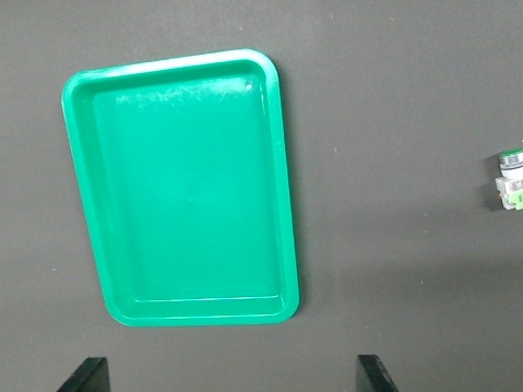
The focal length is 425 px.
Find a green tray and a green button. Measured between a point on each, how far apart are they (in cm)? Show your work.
Green tray: pixel (186, 187), depth ≈ 54.0 cm
Green button: pixel (518, 179), depth ≈ 45.3 cm
Difference in the image plane ≈ 37.1 cm
Depth difference = 54.0 − 45.3 = 8.7 cm
Straight-line distance = √(difference in the image plane² + depth difference²) = √(37.1² + 8.7²) = 38.1 cm
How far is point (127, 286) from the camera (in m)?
0.584
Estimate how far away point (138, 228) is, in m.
0.566
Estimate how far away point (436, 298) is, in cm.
53.1
